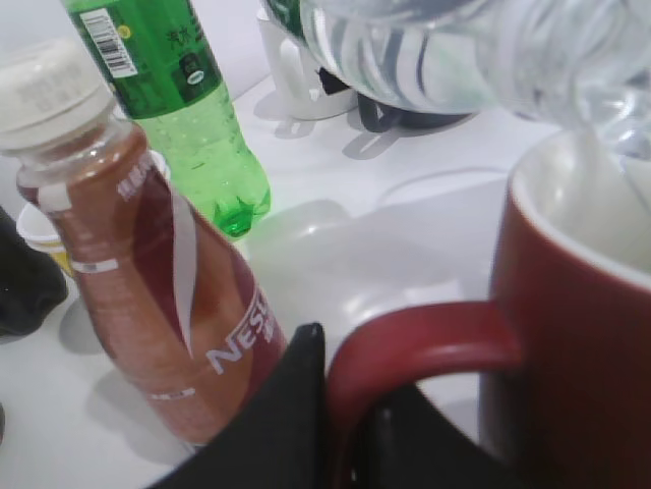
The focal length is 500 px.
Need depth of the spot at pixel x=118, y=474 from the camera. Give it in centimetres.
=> 21.2cm
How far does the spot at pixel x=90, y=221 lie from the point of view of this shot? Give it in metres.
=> 0.139m
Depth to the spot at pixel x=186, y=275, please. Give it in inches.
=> 6.1in
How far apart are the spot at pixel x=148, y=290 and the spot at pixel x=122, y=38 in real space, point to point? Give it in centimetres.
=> 15.9cm
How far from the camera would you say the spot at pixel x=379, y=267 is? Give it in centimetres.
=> 26.9cm
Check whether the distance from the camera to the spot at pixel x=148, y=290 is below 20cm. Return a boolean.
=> True
